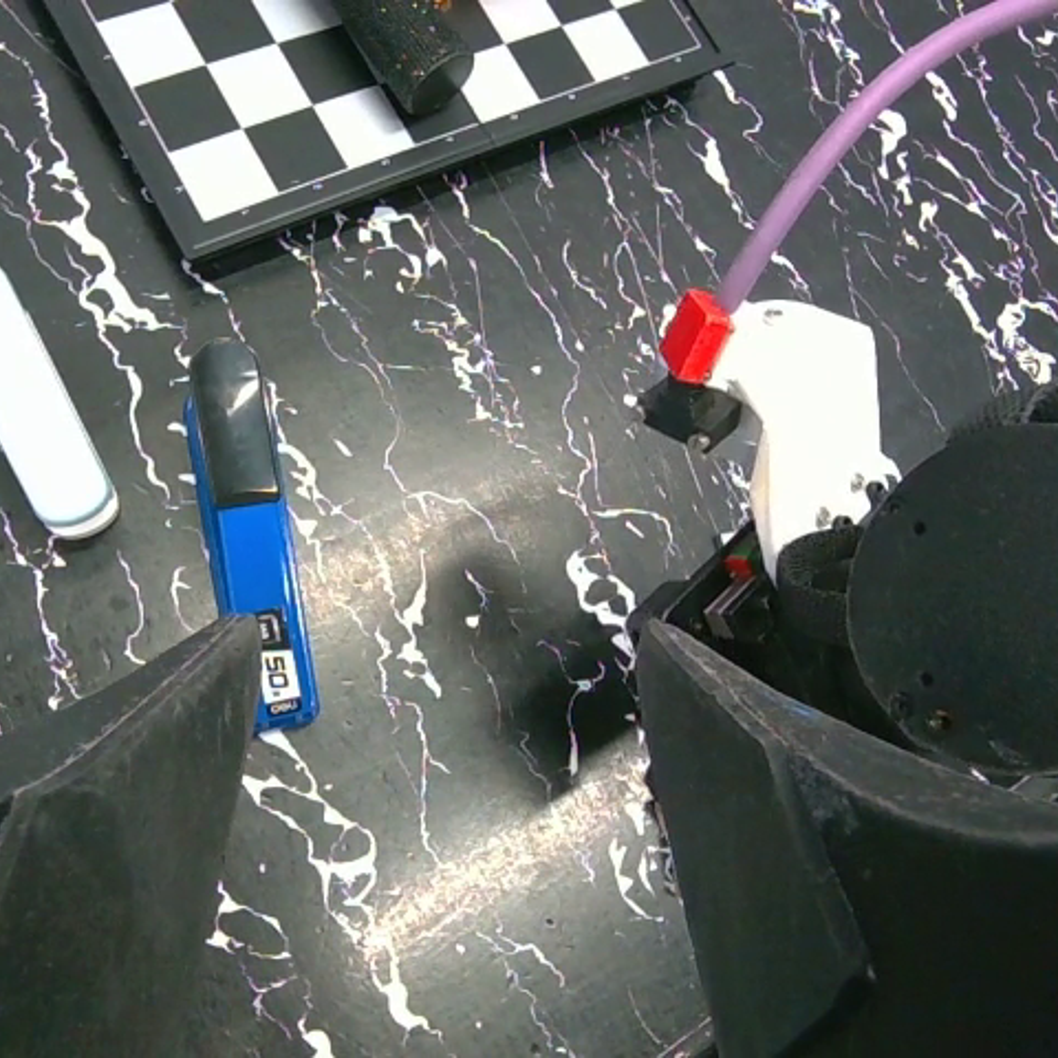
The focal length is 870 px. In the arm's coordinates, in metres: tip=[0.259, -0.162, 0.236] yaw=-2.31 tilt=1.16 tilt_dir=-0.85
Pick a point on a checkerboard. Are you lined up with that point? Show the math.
Checkerboard: at (250, 115)
Where the gripper would land if lowered vertically: (318, 720)
Gap right in the picture ~ -0.047 m
Gap up in the picture ~ 0.264 m
Picture right, in the arm's axes = (cos(yaw), sin(yaw)) = (cos(-2.31), sin(-2.31)) = (-0.674, -0.739)
Picture up, in the arm's axes = (-sin(yaw), cos(yaw)) = (0.739, -0.674)
Move = gap right * picture right + gap up * picture up = -0.047 * (-0.674, -0.739) + 0.264 * (0.739, -0.674) = (0.227, -0.143) m
New position = tip + move = (0.259, -0.162) + (0.227, -0.143) = (0.486, -0.305) m
Distance to move = sqrt(0.227**2 + (-0.143)**2) = 0.268 m
Lined up (within 0.02 m)? 0.268 >= 0.02, so no
